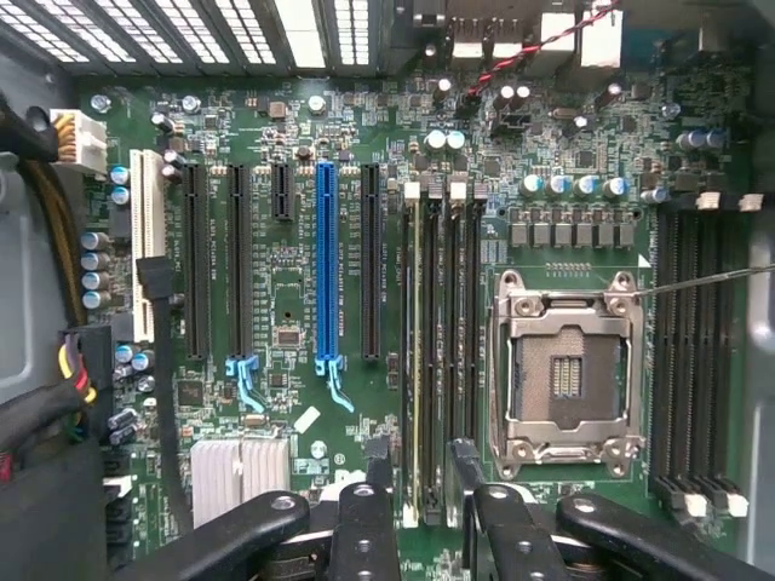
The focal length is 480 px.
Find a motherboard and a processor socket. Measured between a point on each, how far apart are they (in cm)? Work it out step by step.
Motherboard: at (418, 266), depth ≈ 22.7 cm
Processor socket: at (566, 350), depth ≈ 23.1 cm
Offset across the image ≈ 8.3 cm
Depth offset = 23.1 − 22.7 = 0.4 cm
Straight-line distance = √(offset across the image² + depth offset²) = √(8.3² + 0.4²) = 8.3 cm
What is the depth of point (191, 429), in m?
0.23
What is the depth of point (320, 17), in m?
0.17
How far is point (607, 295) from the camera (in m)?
0.23
